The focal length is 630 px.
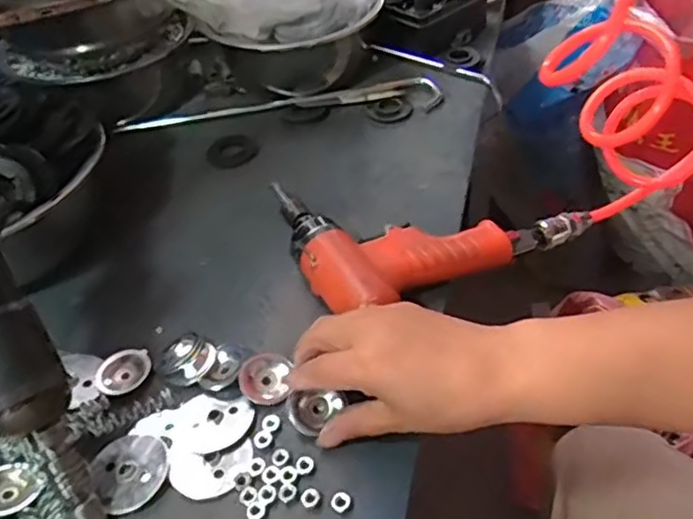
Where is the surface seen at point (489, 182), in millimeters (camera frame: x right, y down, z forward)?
(254, -136, 1089)

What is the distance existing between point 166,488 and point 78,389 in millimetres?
100

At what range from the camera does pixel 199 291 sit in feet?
1.593

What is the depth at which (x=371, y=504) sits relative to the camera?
34.6 centimetres

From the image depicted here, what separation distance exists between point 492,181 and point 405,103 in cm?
49.2

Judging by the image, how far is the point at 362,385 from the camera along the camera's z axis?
0.336 metres

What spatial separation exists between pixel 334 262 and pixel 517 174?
66.1 centimetres

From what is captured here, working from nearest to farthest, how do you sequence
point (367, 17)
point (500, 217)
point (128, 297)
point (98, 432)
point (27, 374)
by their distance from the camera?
point (27, 374) → point (98, 432) → point (128, 297) → point (367, 17) → point (500, 217)

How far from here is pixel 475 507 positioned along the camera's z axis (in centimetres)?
82.3

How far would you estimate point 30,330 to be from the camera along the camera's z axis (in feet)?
1.161

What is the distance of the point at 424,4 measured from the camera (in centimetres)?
68.9

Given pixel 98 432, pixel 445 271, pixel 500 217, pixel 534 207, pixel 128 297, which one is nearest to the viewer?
pixel 98 432

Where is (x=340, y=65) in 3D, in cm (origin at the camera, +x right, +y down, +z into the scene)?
(-0.5, -19.9, 64.3)

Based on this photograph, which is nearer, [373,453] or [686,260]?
[373,453]

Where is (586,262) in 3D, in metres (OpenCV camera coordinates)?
(0.482, 0.005, 1.218)

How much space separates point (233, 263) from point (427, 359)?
0.219m

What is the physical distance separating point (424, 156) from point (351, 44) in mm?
158

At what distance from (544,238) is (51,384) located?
0.336 m

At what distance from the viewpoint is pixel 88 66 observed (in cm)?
61.4

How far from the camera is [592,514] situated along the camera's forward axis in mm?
499

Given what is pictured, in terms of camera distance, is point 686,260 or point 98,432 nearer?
point 98,432

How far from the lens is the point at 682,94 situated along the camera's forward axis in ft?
1.427

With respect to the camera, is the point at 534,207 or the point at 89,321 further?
the point at 534,207
